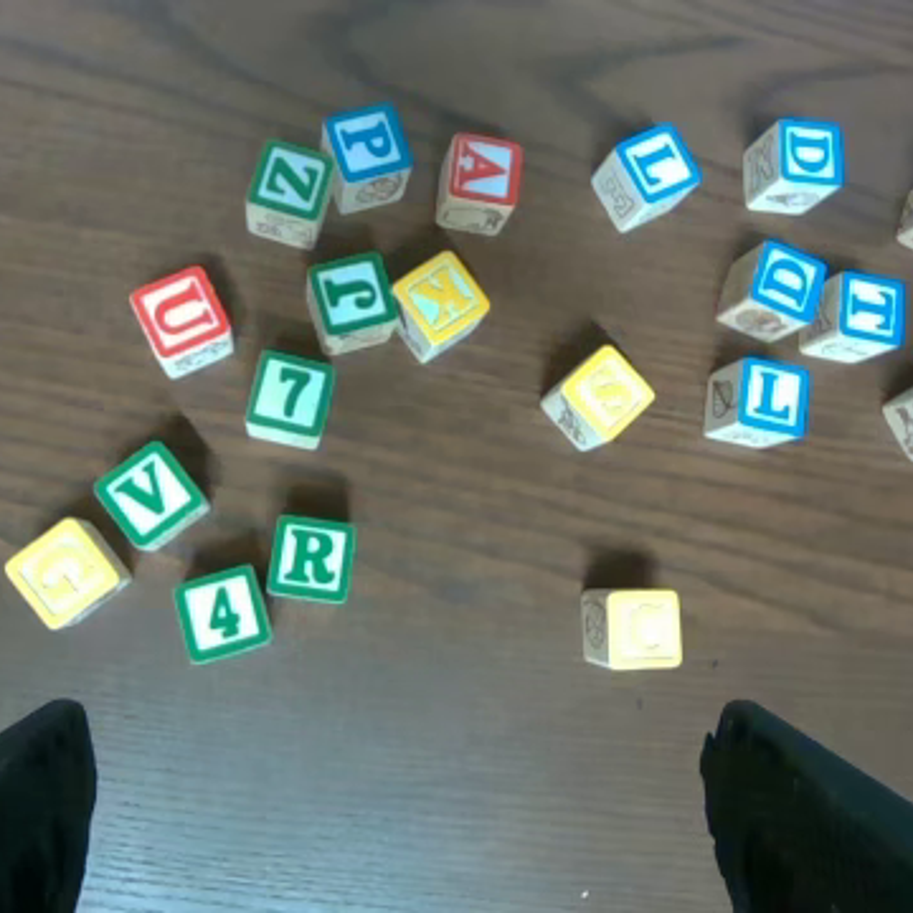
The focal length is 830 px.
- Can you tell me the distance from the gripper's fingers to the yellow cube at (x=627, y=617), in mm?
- 248 mm
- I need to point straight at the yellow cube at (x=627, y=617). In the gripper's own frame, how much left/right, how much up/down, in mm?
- 92 mm to the right and 127 mm down
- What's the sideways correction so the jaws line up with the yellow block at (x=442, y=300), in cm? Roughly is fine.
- 2 cm to the right
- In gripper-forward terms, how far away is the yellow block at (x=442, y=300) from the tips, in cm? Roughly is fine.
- 26 cm
